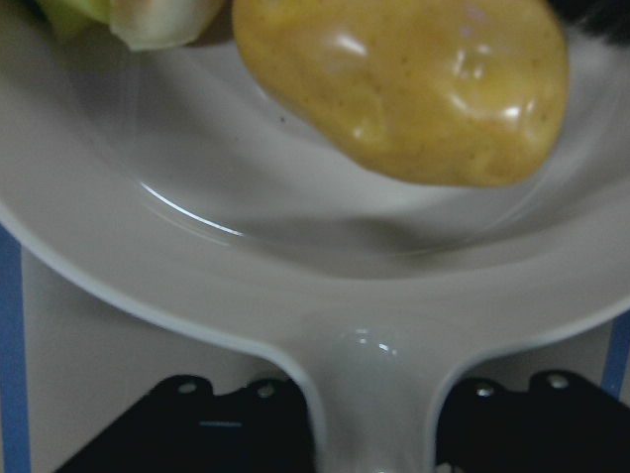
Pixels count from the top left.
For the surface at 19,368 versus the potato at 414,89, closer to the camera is the potato at 414,89.
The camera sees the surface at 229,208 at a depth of 16.2cm.
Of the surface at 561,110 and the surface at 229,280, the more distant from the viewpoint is the surface at 229,280.
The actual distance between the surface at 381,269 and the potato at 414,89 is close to 6.5cm.
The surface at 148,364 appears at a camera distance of 17.3cm.
